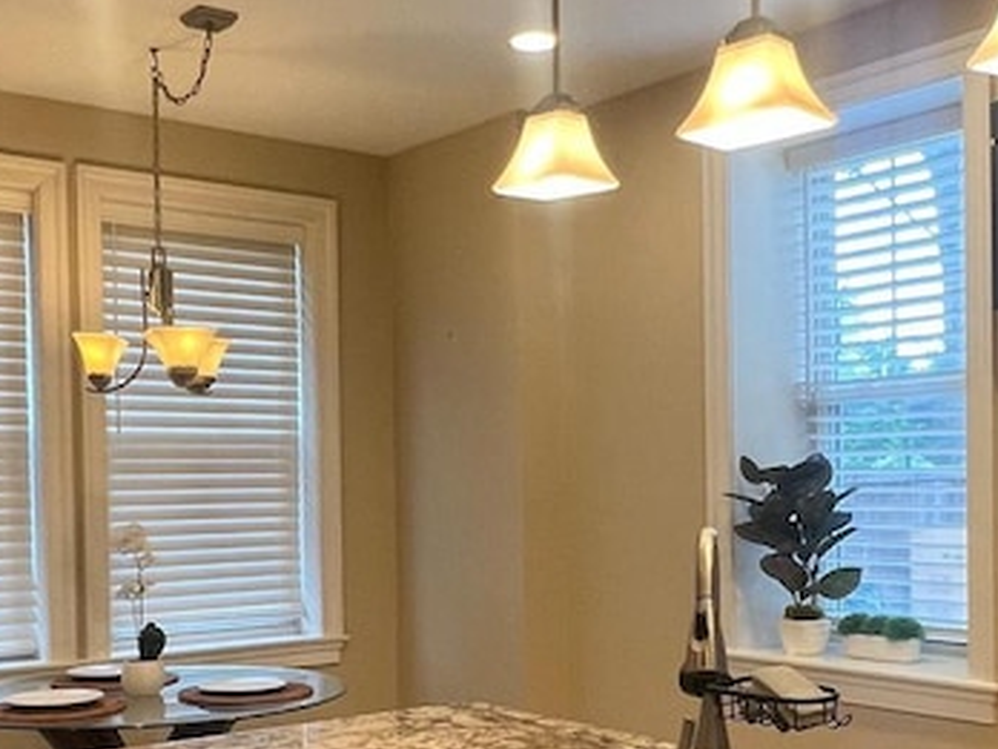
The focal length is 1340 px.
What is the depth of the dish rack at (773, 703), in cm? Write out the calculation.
Endpoints: (680, 689), (848, 718)
True size: about 22.3 cm
Size in the image = sqrt((848 - 680)^2 + (718 - 689)^2) = 170 px
Distance from the camera = focal length * true size / size in the image = 1340 * 22.3 / 170 = 175.8 cm
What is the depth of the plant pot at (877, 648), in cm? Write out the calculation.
Endpoints: (841, 647), (922, 652)
True size: about 23.4 cm
Size in the image = sqrt((922 - 841)^2 + (652 - 647)^2) = 81 px
Distance from the camera = focal length * true size / size in the image = 1340 * 23.4 / 81 = 387.1 cm
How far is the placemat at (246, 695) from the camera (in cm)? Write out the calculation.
Endpoints: (178, 698), (314, 696)
True size: about 39.5 cm
Size in the image = sqrt((314 - 178)^2 + (698 - 696)^2) = 136 px
Distance from the camera = focal length * true size / size in the image = 1340 * 39.5 / 136 = 389.2 cm
